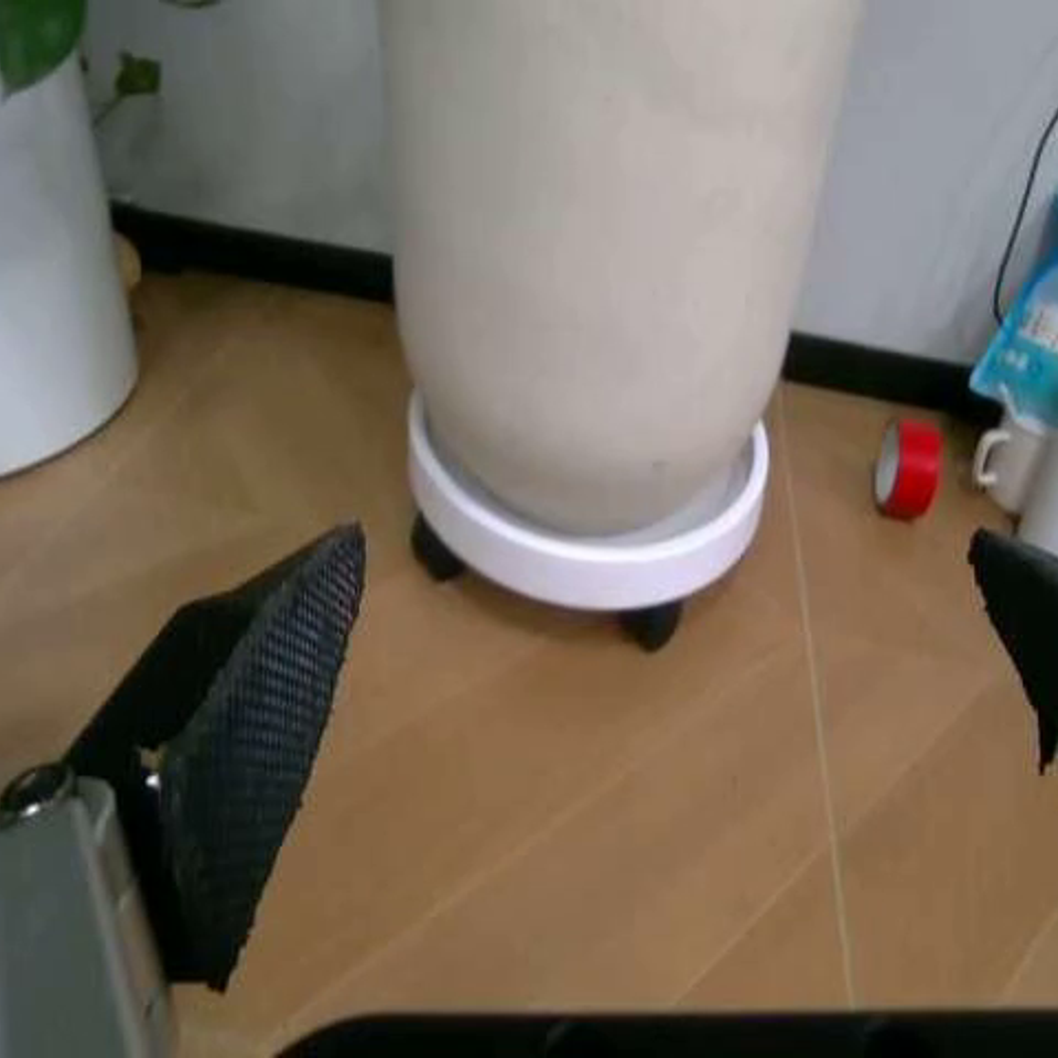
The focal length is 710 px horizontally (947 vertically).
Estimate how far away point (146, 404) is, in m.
0.90
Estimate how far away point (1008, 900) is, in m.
0.59
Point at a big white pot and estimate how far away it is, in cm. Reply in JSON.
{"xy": [587, 245], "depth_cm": 50.3}
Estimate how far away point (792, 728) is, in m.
0.68
